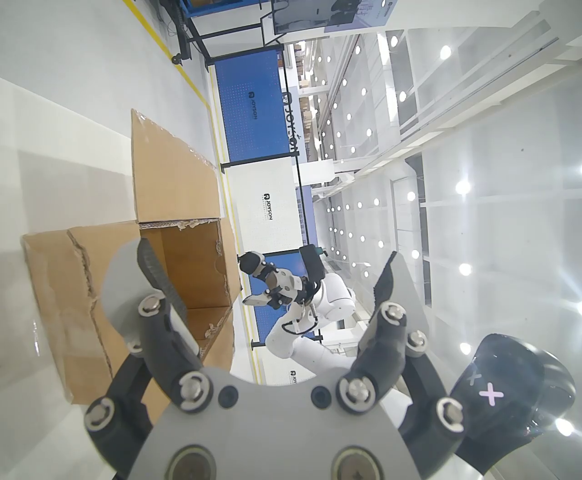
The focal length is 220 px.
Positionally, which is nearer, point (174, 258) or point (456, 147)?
point (174, 258)

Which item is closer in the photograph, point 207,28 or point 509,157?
point 207,28

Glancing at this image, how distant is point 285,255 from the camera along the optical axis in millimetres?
2893

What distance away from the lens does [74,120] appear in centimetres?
32.1

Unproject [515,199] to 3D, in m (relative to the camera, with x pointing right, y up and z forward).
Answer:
(3.438, 0.648, 2.896)

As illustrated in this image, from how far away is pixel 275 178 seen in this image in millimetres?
2854

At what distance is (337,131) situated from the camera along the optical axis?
7055 millimetres

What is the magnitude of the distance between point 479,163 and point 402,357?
189.65 inches

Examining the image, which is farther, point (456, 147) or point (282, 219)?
point (456, 147)

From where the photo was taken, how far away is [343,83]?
6.25 meters

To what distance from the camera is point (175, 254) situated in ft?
1.71

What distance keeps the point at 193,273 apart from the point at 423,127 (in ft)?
16.46

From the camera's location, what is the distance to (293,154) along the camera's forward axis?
2.71 meters

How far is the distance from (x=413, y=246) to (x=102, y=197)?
6014mm

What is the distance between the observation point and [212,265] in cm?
52.0

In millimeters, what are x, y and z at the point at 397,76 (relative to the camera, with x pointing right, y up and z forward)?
(2718, 3802, 4697)

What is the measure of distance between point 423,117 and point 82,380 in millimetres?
5593
